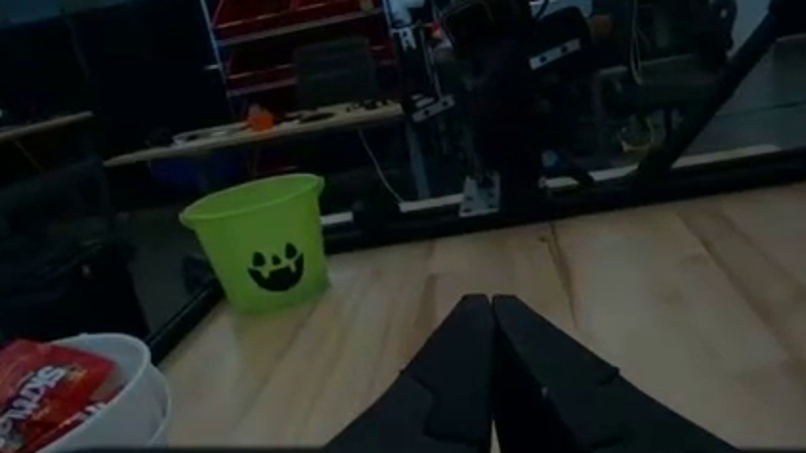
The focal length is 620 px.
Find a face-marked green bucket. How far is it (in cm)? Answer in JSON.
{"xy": [256, 222], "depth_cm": 62.3}
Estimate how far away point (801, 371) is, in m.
0.39
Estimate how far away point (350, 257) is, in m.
0.76
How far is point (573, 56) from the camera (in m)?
0.56
